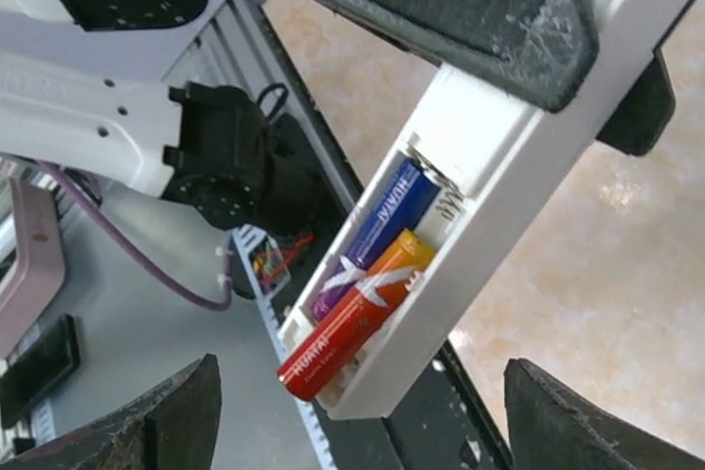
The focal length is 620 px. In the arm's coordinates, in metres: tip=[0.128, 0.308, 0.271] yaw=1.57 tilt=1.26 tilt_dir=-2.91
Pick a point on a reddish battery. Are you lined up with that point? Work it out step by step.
Reddish battery: at (341, 333)
Going straight down, the gripper lands at: (362, 371)
Offset right in the image ≈ 0.008 m (measured in the arm's xy plane; from this camera angle, the point appears left of the landing spot)
Offset up in the image ≈ 0.004 m
Image right, in the arm's axes = (cos(yaw), sin(yaw)) = (cos(1.57), sin(1.57)) = (0.001, 1.000)
Image up, in the arm's axes = (-sin(yaw), cos(yaw)) = (-1.000, 0.001)
Move = offset right × image right + offset up × image up = 0.008 × (0.001, 1.000) + 0.004 × (-1.000, 0.001) = (-0.004, 0.008) m
New position = tip + move = (0.128, 0.308) + (-0.004, 0.008) = (0.124, 0.316) m
Distance to move = √((-0.004)² + 0.008²) = 0.009 m
Lined up (within 0.02 m)? 0.009 < 0.02, so yes
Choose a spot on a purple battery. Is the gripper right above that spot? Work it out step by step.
Purple battery: at (410, 195)
Going straight down, the gripper lands at: (362, 371)
Offset right in the image ≈ 0.025 m
Offset up in the image ≈ 0.032 m
Image right, in the arm's axes = (cos(yaw), sin(yaw)) = (cos(1.57), sin(1.57)) = (0.001, 1.000)
Image up, in the arm's axes = (-sin(yaw), cos(yaw)) = (-1.000, 0.001)
Move = offset right × image right + offset up × image up = 0.025 × (0.001, 1.000) + 0.032 × (-1.000, 0.001) = (-0.032, 0.025) m
New position = tip + move = (0.128, 0.308) + (-0.032, 0.025) = (0.096, 0.333) m
Distance to move = √((-0.032)² + 0.025²) = 0.041 m
Lined up (within 0.02 m)? 0.041 ≥ 0.02, so no
